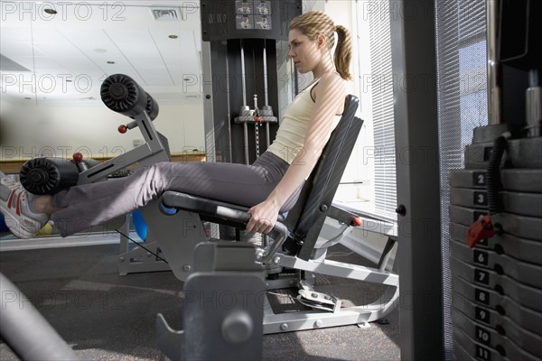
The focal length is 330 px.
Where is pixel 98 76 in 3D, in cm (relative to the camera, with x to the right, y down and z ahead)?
(-231, -140, 442)

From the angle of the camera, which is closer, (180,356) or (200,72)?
(180,356)

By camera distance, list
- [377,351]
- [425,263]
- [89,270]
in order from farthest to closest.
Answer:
[89,270] > [377,351] > [425,263]

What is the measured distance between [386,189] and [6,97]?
3.64 meters

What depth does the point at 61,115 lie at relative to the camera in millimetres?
3180

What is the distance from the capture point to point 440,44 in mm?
727

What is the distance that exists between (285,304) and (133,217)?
1.14 meters

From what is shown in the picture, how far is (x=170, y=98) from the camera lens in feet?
13.0

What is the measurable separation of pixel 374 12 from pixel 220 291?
2.33 metres

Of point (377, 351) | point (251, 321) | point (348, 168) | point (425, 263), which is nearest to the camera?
point (251, 321)

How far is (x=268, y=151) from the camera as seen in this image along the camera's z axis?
137 cm

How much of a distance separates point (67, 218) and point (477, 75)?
122 cm

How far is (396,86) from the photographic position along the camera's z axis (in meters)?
0.72

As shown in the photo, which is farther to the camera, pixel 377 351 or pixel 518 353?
pixel 377 351

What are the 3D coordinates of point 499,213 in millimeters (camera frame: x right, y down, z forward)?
(324, 47, 464)

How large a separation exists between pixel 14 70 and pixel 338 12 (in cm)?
364

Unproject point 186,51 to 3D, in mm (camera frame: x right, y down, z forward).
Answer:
(-1063, -1620, 4137)

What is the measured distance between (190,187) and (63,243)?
283cm

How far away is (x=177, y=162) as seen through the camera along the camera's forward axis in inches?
47.5

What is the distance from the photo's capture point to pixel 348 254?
2.61 meters

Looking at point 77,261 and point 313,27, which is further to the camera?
point 77,261

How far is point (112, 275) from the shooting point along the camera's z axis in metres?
2.32

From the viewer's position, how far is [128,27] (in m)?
3.67
